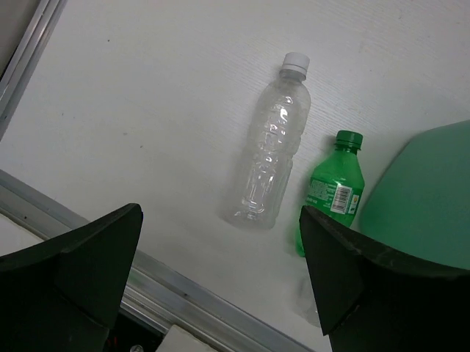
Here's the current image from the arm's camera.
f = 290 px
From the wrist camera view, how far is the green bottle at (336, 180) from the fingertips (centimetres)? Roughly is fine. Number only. 22
